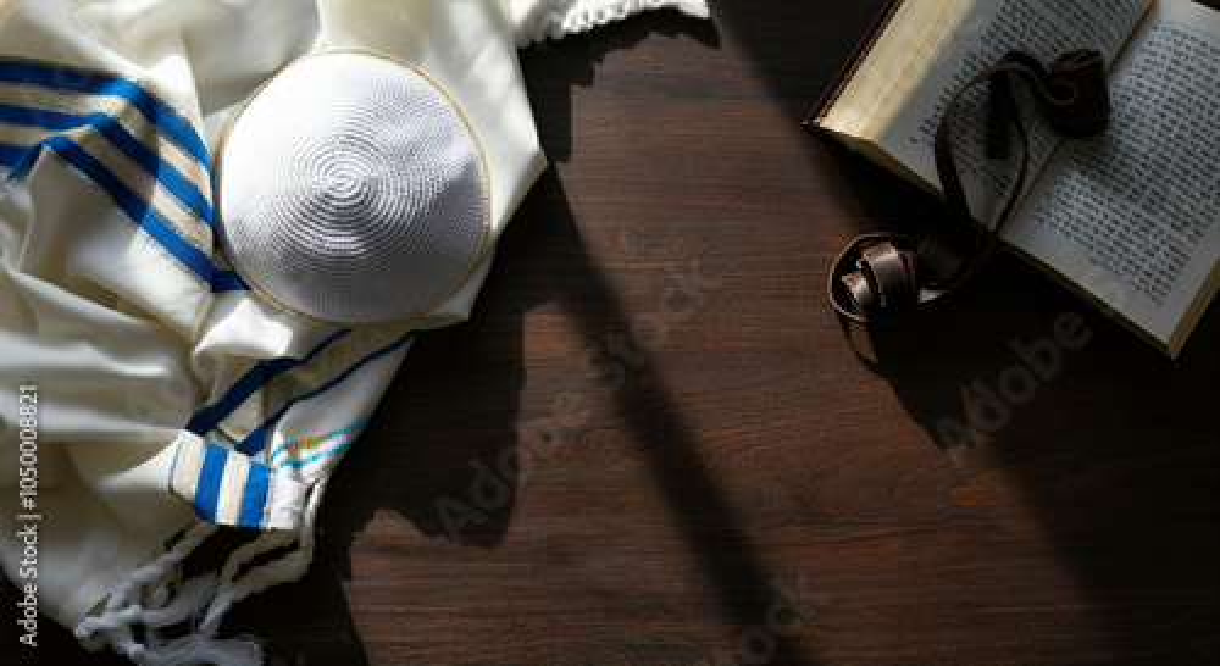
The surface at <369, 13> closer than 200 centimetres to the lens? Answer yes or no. yes
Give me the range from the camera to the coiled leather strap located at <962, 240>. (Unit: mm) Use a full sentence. The coiled leather strap located at <962, 240> appears at a camera distance of 826 millimetres.
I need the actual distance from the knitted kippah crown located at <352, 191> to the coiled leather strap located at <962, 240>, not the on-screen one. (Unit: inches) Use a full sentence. The 3D distance between the knitted kippah crown located at <352, 191> and the coiled leather strap located at <962, 240> comes to 15.6 inches.
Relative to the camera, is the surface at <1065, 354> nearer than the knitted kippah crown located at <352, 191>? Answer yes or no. no
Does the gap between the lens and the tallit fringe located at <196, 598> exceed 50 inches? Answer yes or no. no
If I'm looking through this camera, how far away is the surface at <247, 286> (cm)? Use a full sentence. The z-distance from the camera to the surface at <247, 286> is 78.0 centimetres.
